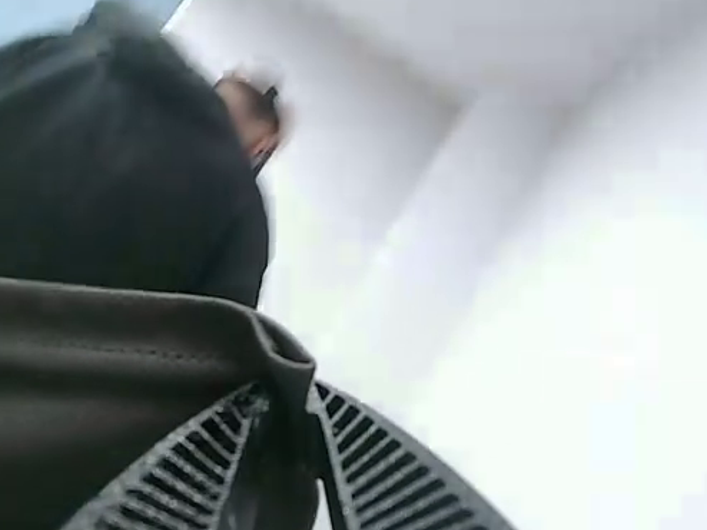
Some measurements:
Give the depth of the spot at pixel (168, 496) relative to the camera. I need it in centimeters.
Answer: 9.3 centimeters
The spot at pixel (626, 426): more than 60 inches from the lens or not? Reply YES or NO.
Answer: NO
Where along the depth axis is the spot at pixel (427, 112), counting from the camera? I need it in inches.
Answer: 74.8 inches
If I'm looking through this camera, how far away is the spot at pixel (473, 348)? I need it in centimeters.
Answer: 145.1 centimeters
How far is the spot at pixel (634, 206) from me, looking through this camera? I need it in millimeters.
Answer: 1214 millimeters
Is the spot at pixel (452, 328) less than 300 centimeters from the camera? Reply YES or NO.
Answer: YES
